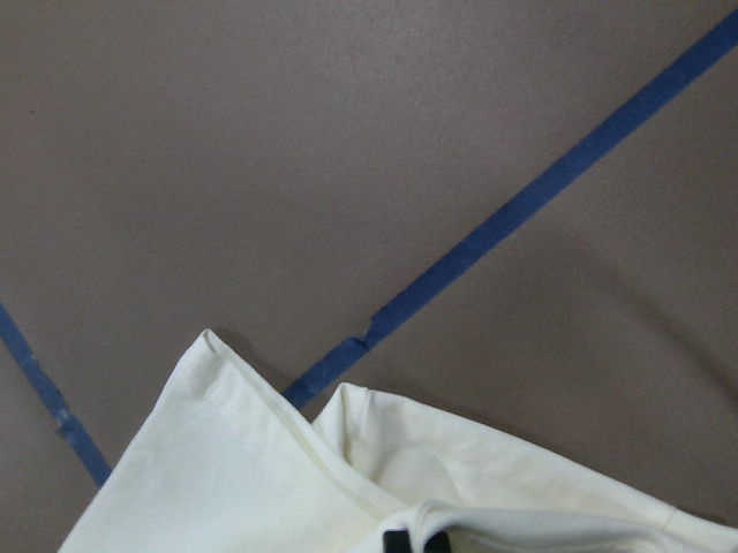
Input: Estimate the distance between the camera and the point at [599, 65].
Output: 7.8 inches
Input: Am I right that the point at [690, 66] is closer to the camera than the point at [506, 533], or not?
Output: no
Input: Depth reading at the point at [397, 310]?
Output: 8.2 inches
Input: Straight-line distance, the point at [220, 489] to the point at [697, 75]?
Output: 9.4 inches
